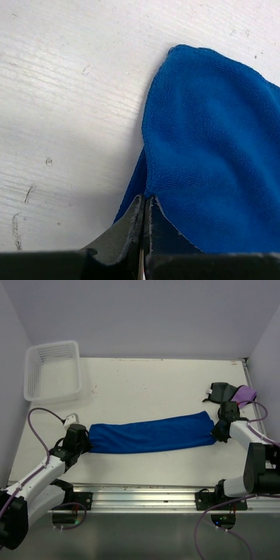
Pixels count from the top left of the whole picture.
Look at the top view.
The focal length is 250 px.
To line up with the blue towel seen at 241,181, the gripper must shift right.
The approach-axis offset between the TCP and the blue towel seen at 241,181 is 2.9cm.
